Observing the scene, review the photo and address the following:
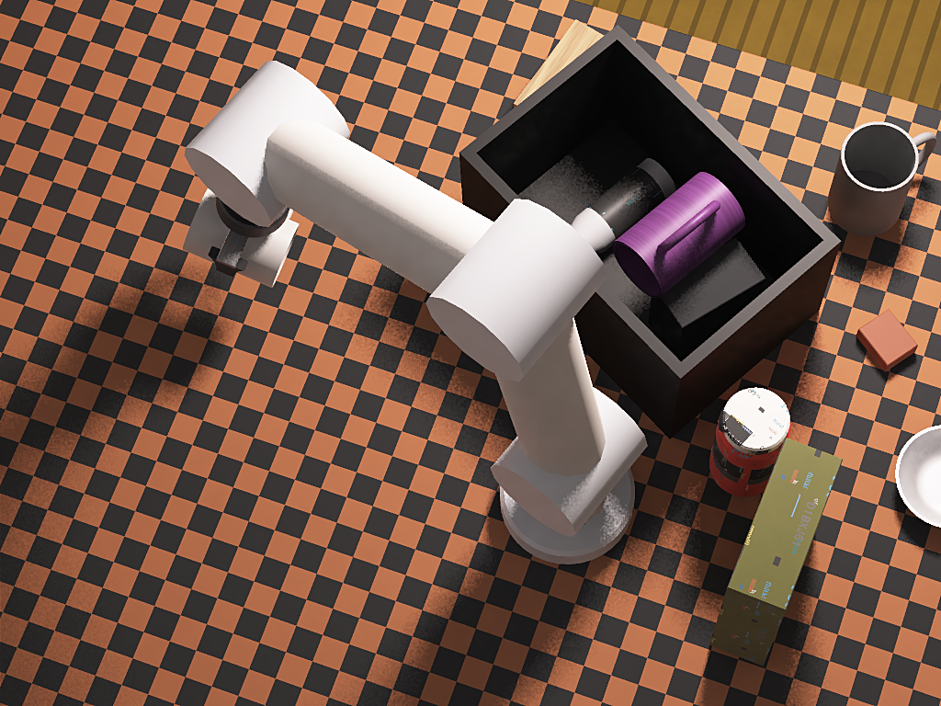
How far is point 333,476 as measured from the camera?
219.7 cm

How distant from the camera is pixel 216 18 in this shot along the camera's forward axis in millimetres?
2377

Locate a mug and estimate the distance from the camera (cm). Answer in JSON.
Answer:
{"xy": [876, 168], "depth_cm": 228.5}

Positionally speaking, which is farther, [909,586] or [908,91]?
[908,91]

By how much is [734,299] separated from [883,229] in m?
0.207

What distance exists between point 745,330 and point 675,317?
83 mm

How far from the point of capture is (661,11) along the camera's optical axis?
11.037 ft

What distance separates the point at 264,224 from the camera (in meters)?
1.963

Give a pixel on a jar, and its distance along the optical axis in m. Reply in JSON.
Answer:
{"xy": [748, 441], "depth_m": 2.054}

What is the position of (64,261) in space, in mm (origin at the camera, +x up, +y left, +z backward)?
(91, 404, -2284)

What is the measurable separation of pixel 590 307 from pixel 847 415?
0.285m

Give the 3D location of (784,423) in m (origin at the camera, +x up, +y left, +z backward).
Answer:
(-0.063, -0.282, -2.059)

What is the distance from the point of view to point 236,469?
220.2 centimetres

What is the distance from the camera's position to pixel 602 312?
6.889ft

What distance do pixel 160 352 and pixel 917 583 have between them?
0.761m

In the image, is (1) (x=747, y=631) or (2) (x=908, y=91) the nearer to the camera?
(1) (x=747, y=631)

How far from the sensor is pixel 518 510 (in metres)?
2.144

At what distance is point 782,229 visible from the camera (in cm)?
215.0

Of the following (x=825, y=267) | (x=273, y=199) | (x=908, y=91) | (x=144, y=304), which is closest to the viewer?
(x=273, y=199)
